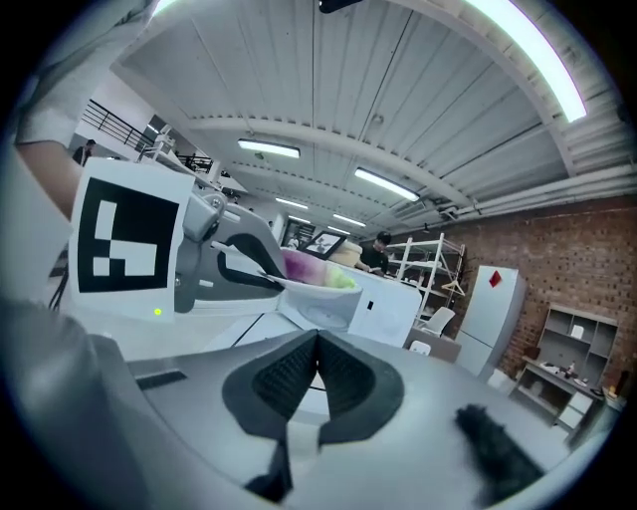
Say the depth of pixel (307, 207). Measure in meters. 4.36
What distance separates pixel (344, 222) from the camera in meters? 4.43
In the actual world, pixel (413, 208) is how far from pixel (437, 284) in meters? 1.66
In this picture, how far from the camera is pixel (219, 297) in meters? 0.13
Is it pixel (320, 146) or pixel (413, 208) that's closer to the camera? pixel (320, 146)
